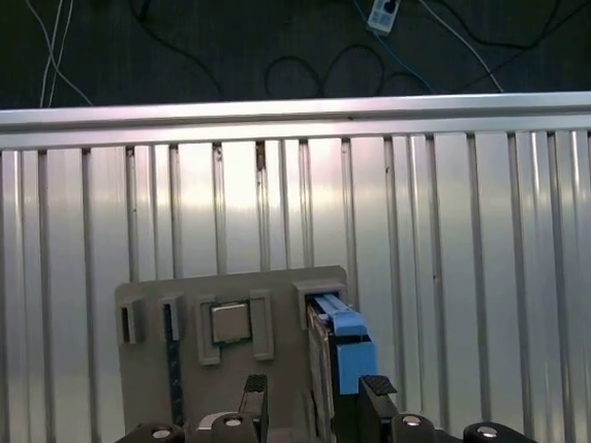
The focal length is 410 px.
- Check whether the distance from the camera to point (500, 160) is below 0.2 meters. Answer yes or no.
- No.
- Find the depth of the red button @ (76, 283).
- No red button visible.
- For the processor chip @ (230, 323) and point (530, 63), which is farther from the camera?
- Point (530, 63).
- Along the viewing direction, how far away is point (45, 88)?
- About 1.209 meters.
